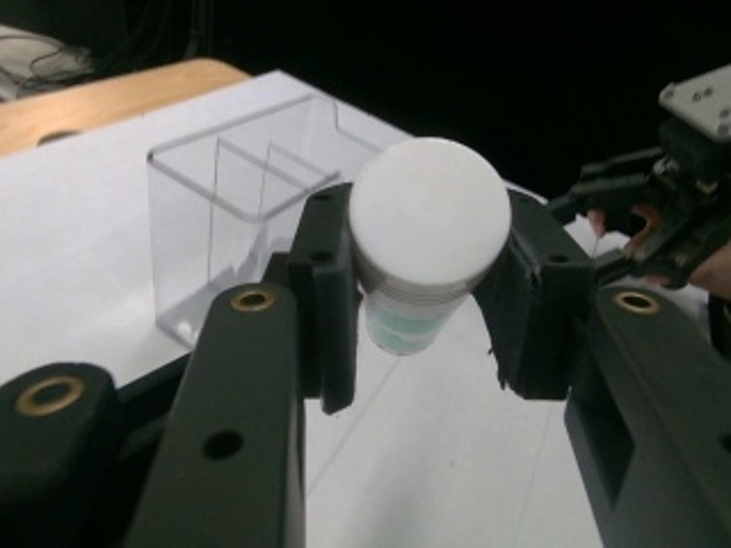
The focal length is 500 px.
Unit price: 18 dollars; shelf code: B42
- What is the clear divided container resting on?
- It is resting on a white surface laid over the table.
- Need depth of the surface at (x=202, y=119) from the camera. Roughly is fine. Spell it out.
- forty-five centimetres
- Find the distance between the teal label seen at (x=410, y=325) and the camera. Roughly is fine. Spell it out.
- twelve centimetres
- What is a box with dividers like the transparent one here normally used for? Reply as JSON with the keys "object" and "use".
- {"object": "clear divided box", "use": "sorting and storing small items"}
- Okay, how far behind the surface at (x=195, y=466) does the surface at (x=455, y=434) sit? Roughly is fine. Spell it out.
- twenty-one centimetres
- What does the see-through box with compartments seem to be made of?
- It seems to be made of clear plastic.
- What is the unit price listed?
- 18 dollars
